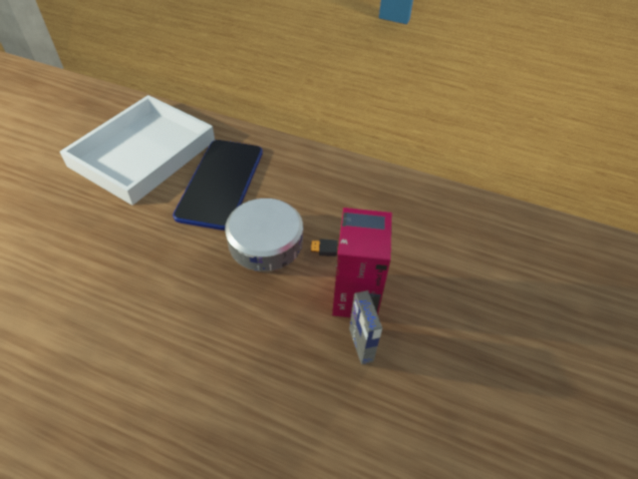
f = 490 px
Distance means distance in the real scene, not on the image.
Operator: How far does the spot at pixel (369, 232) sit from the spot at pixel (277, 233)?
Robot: 13 centimeters.
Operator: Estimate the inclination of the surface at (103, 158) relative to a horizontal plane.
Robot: 0 degrees.
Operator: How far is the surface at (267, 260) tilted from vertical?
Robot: 1 degree.
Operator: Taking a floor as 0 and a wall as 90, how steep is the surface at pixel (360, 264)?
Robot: 90 degrees.
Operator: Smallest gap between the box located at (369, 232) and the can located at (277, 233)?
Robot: 5 centimeters.
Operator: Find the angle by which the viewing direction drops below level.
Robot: 50 degrees.
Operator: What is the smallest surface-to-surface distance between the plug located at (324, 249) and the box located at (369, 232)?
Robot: 2 centimeters.
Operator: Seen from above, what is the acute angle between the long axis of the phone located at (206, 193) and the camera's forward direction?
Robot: 9 degrees.
